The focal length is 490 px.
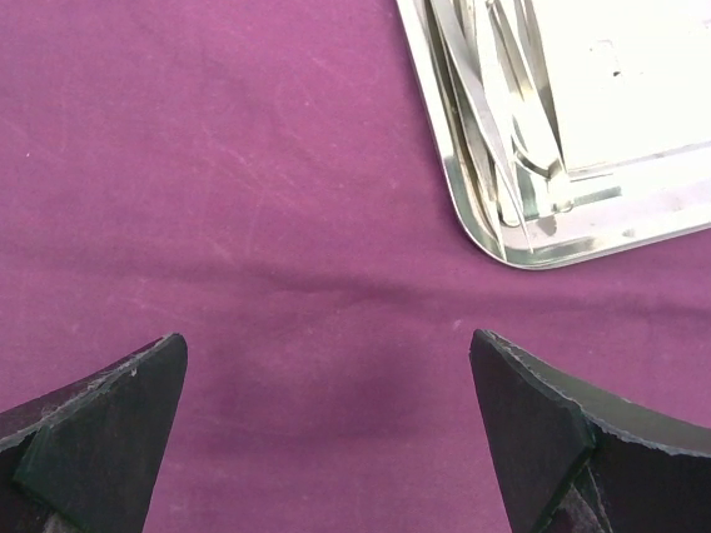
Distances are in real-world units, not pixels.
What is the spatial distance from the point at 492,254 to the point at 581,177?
0.180ft

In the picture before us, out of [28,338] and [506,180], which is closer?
[28,338]

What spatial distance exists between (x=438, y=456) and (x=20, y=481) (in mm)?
150

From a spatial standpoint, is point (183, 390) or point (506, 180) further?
point (506, 180)

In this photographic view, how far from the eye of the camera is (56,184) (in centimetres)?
18.4

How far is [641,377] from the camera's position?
0.670ft

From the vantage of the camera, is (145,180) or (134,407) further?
(145,180)

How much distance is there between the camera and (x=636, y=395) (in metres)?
0.20

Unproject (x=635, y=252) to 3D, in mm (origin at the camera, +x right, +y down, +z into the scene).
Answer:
(122, -6, 211)

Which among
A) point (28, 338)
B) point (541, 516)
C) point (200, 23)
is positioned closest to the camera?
point (541, 516)

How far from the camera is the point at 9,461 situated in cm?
7.1

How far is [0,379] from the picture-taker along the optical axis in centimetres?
17.4

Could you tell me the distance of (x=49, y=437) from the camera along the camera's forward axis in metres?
0.08

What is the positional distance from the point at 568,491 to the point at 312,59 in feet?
0.59

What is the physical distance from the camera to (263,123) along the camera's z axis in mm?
197

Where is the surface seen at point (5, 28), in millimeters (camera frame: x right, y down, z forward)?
(-137, -94, 189)

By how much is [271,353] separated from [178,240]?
0.06 meters

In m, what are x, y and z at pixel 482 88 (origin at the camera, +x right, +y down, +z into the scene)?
(0.055, -0.077, 0.209)

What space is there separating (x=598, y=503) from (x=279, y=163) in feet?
0.52

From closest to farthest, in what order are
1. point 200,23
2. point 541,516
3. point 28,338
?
point 541,516
point 28,338
point 200,23

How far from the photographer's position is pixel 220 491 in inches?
7.05

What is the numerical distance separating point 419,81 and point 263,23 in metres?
0.07

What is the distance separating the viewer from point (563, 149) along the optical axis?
0.21 m
